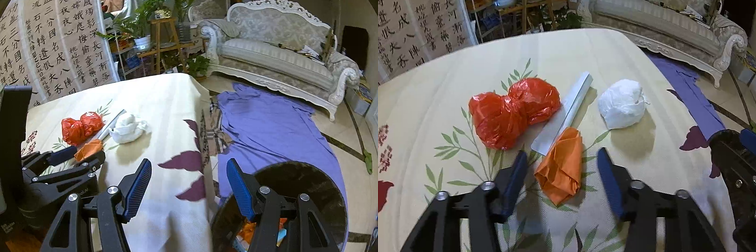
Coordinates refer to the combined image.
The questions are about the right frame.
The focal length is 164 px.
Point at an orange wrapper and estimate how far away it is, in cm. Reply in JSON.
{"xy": [562, 171], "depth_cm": 10.9}
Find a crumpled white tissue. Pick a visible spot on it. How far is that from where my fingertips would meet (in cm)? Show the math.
Where the fingertips would meet: pixel (561, 155), depth ≈ 13.1 cm
Crumpled white tissue: pixel (624, 107), depth ≈ 11.9 cm
Forward = object depth - fingertip depth = 11.9 - 13.1 = -1.2 cm
Right of the fingertips ≈ 4.8 cm
Down from the fingertips ≈ -3.9 cm
Total distance = √(forward² + right² + down²) = √((-1.2)² + 4.8² + (-3.9)²) = 6.3 cm
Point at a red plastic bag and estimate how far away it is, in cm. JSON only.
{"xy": [511, 113], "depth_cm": 11.8}
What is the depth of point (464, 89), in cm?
18.8
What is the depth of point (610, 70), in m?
0.20
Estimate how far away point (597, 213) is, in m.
0.10
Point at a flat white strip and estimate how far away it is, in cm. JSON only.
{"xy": [565, 115], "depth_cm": 14.3}
